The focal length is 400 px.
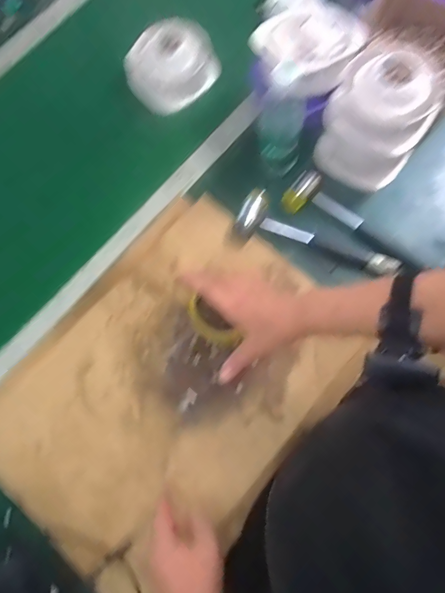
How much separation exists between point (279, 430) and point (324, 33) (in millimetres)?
578

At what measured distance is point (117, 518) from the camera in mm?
521

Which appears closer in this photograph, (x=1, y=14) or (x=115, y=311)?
(x=115, y=311)

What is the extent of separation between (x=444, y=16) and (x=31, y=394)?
88.9 cm

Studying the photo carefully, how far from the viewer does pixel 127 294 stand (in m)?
0.608

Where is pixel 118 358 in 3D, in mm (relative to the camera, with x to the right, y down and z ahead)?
(-152, 90, 582)

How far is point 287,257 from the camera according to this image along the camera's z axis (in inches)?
24.00

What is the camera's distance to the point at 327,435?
0.392 meters

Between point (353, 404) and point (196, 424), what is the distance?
0.788ft

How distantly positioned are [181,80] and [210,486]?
0.656 metres

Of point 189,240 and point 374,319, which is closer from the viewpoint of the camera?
point 374,319

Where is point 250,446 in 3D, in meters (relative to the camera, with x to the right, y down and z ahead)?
(0.038, 0.204, 0.541)

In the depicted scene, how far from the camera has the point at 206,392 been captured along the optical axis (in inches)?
22.13

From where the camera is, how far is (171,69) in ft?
2.253

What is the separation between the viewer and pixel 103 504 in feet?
1.714

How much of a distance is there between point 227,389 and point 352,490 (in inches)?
9.01

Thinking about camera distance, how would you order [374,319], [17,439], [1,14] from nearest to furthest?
[374,319], [17,439], [1,14]

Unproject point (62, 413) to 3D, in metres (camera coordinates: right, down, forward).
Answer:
(-0.225, 0.164, 0.559)

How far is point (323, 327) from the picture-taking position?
0.434 meters

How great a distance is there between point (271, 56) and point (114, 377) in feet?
1.724

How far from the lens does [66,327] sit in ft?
1.987

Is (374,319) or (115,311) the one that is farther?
(115,311)

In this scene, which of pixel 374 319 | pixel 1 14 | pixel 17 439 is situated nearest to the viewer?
pixel 374 319
